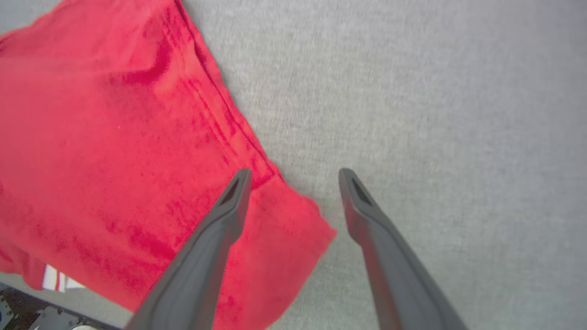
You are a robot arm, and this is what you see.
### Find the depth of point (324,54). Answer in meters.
0.16

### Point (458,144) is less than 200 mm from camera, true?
yes

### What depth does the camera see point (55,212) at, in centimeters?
16

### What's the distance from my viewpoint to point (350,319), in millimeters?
139

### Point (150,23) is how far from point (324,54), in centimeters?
13

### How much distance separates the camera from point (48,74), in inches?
7

